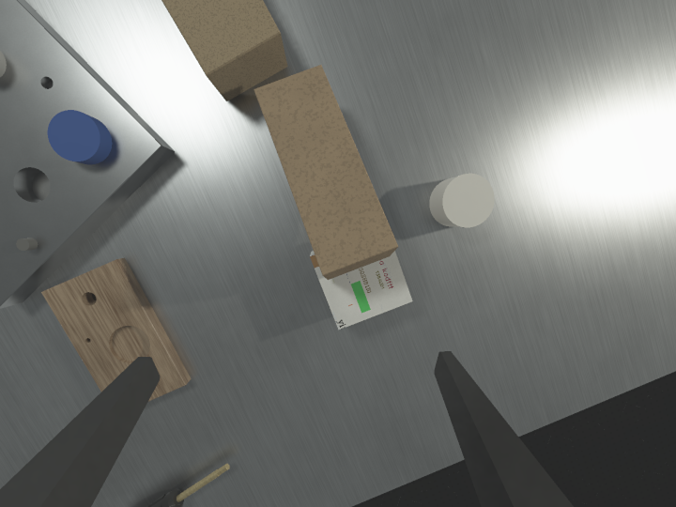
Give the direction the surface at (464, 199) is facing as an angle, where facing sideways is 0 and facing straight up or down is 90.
90°
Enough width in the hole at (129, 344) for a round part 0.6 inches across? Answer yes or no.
yes
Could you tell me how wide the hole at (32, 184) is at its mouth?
1.0 inches
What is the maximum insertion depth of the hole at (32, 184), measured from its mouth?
0.5 inches
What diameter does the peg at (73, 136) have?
1.4 inches
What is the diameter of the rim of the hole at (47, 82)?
0.3 inches
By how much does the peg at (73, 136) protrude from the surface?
0.5 inches
